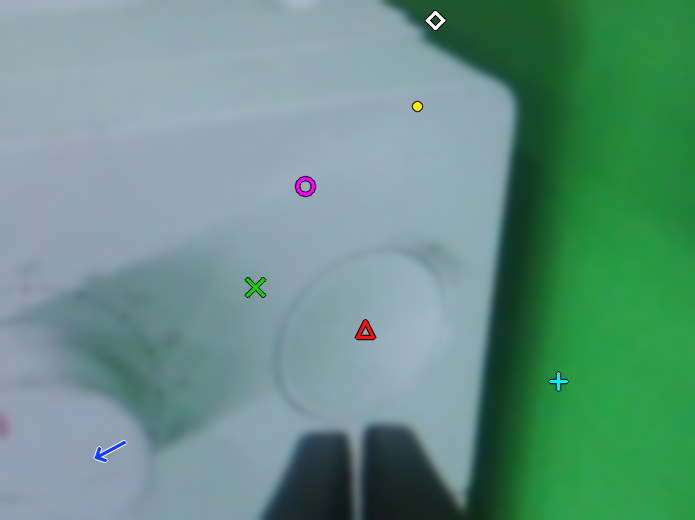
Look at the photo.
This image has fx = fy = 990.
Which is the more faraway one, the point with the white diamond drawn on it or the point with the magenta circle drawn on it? My answer is the point with the white diamond drawn on it.
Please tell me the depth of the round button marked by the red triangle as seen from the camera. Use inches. 7.1 in from the camera.
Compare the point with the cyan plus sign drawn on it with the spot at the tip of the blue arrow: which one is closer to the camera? The spot at the tip of the blue arrow, by the look of it.
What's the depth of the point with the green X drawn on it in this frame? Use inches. Maybe 6.5 in.
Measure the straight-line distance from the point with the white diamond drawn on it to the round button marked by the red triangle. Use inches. Estimated: 3.2 in.
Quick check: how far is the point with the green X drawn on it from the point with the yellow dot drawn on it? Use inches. roughly 1.6 in
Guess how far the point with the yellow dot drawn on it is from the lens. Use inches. About 6.6 in.
